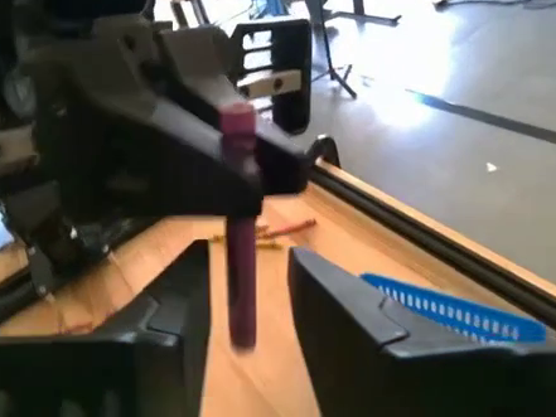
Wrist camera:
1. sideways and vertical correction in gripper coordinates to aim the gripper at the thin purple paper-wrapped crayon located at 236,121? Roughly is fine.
left by 1 centimeter and up by 4 centimeters
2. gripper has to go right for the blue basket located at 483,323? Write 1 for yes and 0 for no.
1
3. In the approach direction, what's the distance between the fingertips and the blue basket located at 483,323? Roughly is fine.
20 centimeters
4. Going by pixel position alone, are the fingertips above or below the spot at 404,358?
above
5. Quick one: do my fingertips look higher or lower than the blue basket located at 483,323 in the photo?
higher
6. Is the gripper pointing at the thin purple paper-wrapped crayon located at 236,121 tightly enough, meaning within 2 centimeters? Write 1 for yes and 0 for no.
0
